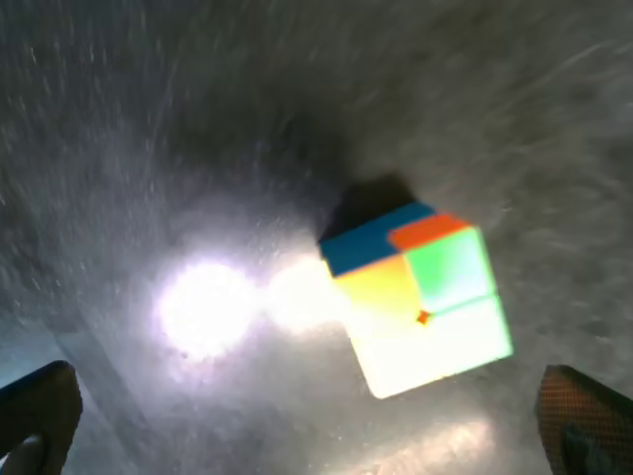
> Sideways distance, fingertips to the multicoloured cube at <420, 310>?
right: 1.8 inches
> What is the projected distance from the fingertips to the multicoloured cube at <420, 310> along the approach direction?
1.9 inches
